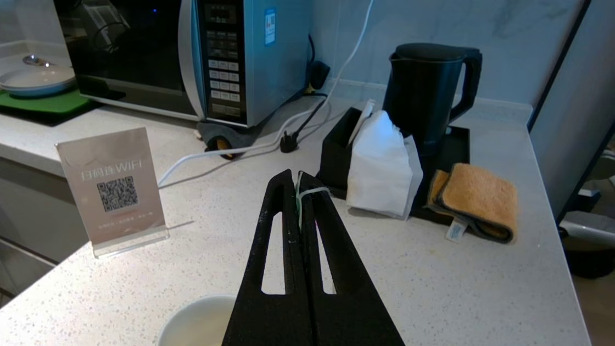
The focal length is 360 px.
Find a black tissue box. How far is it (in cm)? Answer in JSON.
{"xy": [335, 159], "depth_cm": 53.9}
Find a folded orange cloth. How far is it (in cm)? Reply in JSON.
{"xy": [477, 200], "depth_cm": 51.7}
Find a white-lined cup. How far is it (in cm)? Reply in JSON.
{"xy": [182, 334], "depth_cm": 28.5}
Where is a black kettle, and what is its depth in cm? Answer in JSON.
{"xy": [426, 93], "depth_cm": 61.7}
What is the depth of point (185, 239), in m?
0.50
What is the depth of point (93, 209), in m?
0.45
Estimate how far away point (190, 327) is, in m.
0.29
